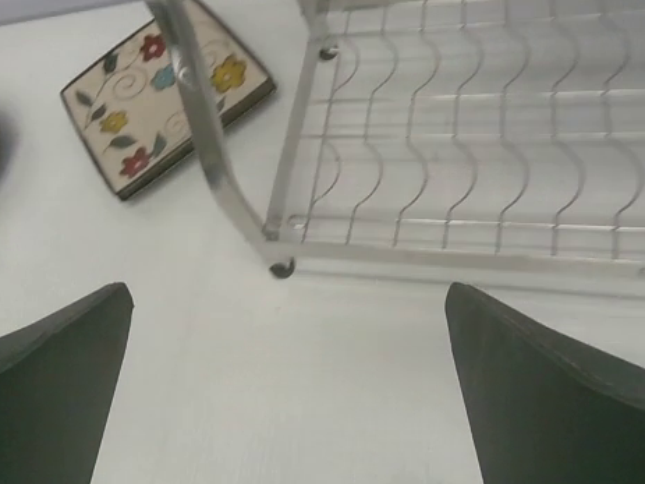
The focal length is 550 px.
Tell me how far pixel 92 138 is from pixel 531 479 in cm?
61.5

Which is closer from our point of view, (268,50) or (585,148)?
(585,148)

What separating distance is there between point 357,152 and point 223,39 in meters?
0.23

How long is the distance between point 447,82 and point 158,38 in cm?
36.5

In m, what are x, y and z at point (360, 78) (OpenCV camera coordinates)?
(0.039, -0.174, 0.582)

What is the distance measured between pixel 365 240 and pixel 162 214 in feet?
0.74

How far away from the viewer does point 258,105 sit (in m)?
0.60

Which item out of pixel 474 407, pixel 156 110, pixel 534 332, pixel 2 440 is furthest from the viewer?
pixel 156 110

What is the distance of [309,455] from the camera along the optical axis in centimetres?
42.3

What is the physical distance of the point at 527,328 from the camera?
0.362 ft

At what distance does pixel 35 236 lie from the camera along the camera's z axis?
603mm

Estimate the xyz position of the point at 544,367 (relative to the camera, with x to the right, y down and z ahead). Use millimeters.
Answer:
(38, 21, 95)

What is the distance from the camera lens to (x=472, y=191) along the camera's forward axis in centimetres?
48.6

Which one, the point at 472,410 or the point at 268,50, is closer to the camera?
the point at 472,410

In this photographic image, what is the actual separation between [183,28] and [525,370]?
0.28m

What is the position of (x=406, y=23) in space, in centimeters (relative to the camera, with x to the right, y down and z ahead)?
(9.0, -23.7, 59.1)

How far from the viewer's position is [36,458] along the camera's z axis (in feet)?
0.31

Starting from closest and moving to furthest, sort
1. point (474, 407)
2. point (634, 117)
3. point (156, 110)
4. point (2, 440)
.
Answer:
point (2, 440), point (474, 407), point (634, 117), point (156, 110)

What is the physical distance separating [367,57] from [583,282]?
320 millimetres

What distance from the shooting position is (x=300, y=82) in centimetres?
58.6

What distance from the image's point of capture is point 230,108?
22.54 inches

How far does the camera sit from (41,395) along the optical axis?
0.10m
